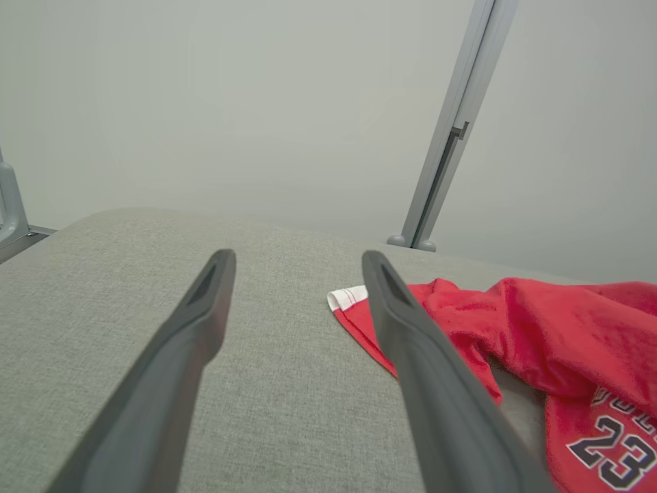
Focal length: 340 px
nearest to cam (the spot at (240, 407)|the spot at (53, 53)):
the spot at (240, 407)
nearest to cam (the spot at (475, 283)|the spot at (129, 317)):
the spot at (129, 317)
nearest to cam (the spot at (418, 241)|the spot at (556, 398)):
the spot at (556, 398)
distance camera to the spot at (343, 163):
73 cm
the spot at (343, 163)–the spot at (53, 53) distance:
67 cm
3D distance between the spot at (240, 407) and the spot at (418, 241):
66 cm
